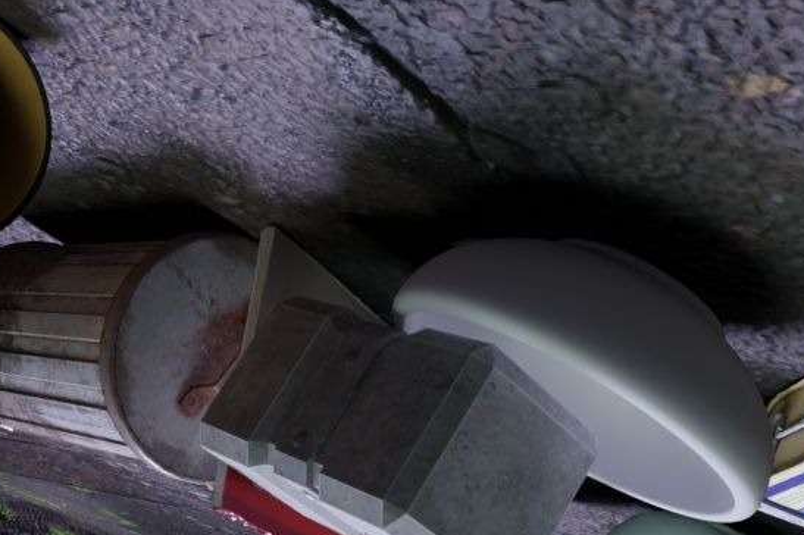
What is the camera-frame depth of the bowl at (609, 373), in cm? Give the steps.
Opposite edges: (431, 258), (758, 510)
Physical size across the line of sight ≈ 17.7 cm
Apparent size = √((758 - 431)² + (510 - 258)²) = 413 px
Focal length ≈ 1350 px
Distance from the camera = focal length × physical size / apparent size = 1350 × 17.7 / 413 = 57.9 cm
